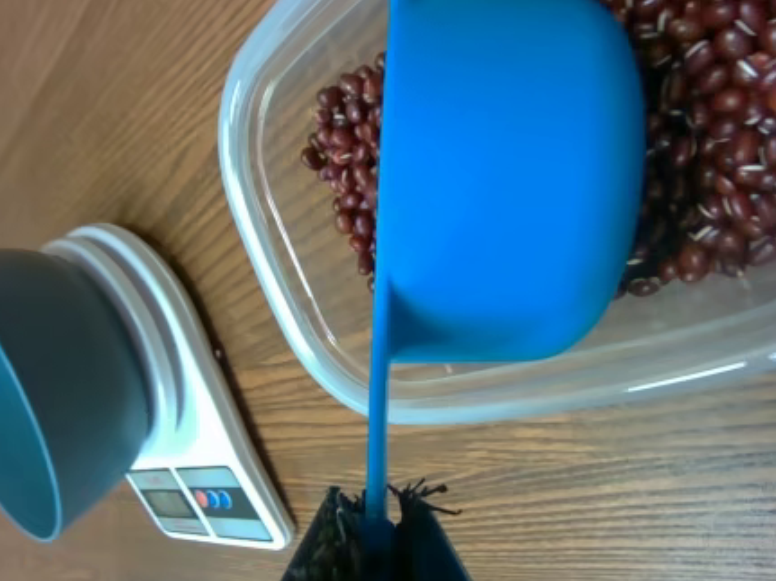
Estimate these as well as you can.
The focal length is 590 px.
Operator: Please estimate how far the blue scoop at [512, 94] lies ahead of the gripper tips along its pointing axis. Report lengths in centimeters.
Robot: 3.5 cm.
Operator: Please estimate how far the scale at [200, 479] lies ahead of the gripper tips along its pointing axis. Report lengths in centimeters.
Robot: 21.6 cm.
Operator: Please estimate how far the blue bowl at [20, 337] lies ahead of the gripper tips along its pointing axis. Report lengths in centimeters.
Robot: 16.0 cm.
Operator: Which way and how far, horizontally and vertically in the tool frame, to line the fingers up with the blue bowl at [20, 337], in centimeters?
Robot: 16.8 cm left; 4.7 cm down.
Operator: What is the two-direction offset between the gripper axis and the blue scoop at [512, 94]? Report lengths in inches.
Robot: 0.8 in right; 2.5 in up.
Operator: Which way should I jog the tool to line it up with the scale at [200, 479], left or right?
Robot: Left.
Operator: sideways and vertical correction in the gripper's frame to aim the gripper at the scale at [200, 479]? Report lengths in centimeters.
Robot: 12.2 cm left; 17.4 cm down.
